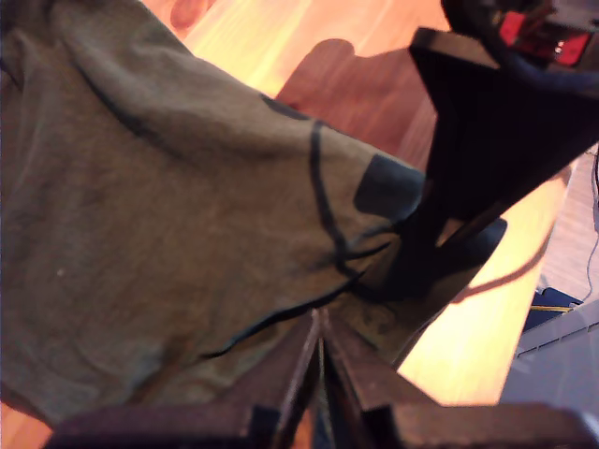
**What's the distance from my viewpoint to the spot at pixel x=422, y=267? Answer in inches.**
7.6

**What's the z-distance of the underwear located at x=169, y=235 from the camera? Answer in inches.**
7.9

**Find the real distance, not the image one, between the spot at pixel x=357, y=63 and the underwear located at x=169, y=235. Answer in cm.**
14.7

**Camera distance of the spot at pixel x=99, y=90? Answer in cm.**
22.4

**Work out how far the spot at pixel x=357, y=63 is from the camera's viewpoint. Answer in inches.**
9.8

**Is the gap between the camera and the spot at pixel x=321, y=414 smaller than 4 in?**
no

